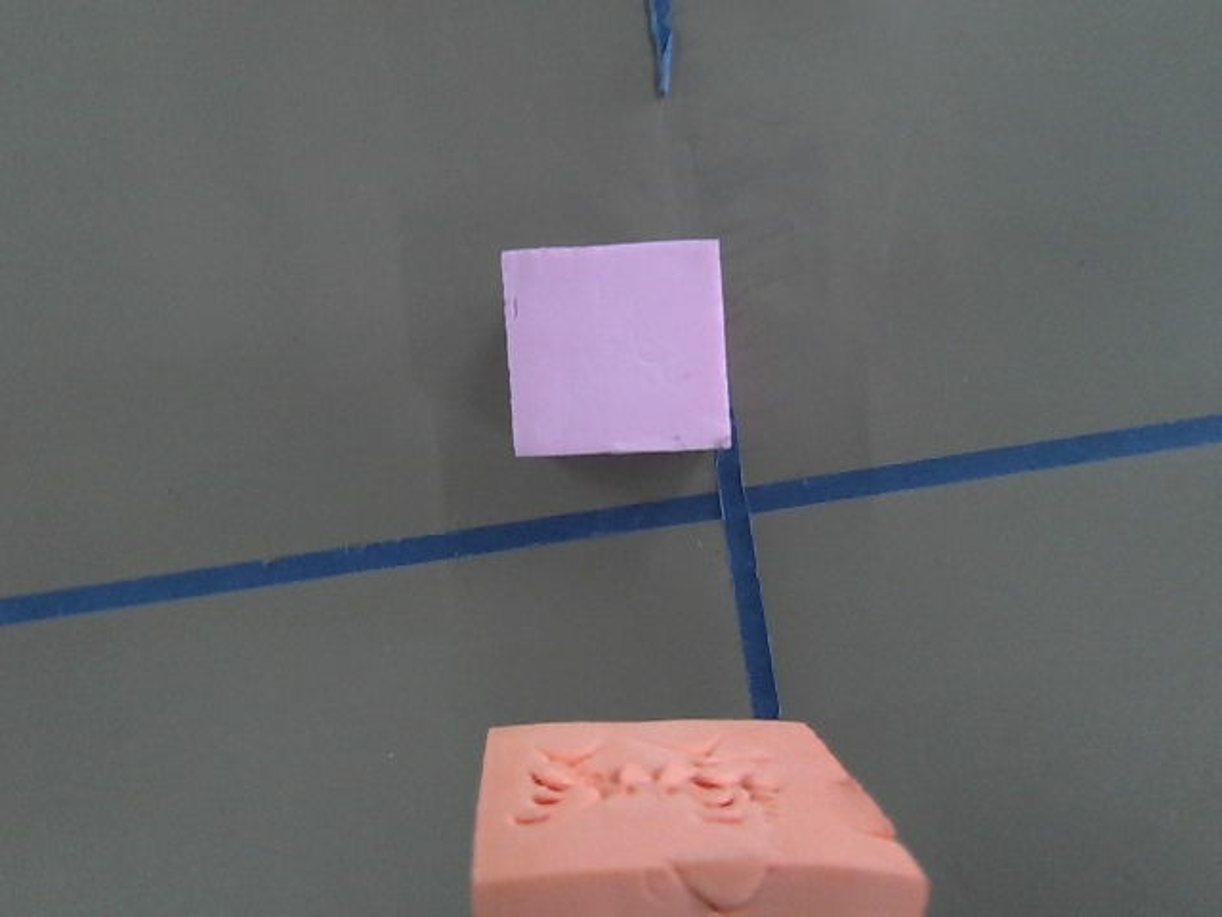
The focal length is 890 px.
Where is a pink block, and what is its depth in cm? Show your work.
Location: (613, 325)
Opposite edges: (507, 356), (725, 342)
Size in pixels = √((725 - 507)² + (356 - 342)²) = 218 px
True size ≈ 5.8 cm
Distance from the camera = focal length × true size / size in pixels = 890 × 5.8 / 218 = 23.7 cm
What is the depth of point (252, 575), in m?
0.299
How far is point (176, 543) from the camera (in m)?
0.299
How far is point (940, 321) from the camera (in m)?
0.296
